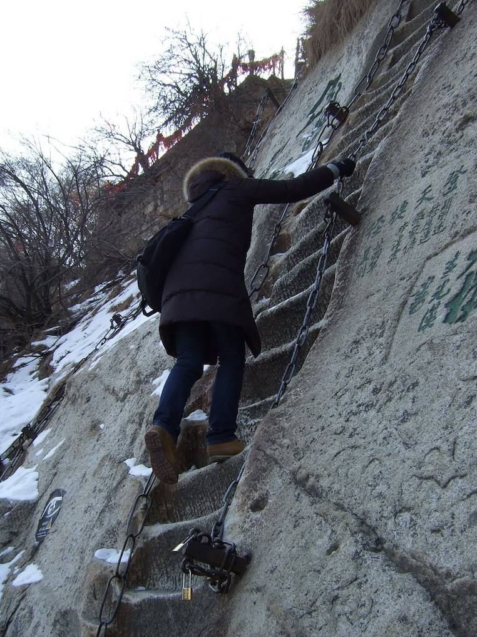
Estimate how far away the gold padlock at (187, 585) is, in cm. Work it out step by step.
Edges: (188, 570), (186, 601)
True span ≈ 12.1 cm
Span in pixels = √((188 − 186)² + (601 − 570)²) = 31 px
Focal length ≈ 610 px
Distance = focal length × true span ÷ span in pixels = 610 × 12.1 ÷ 31 = 238.1 cm
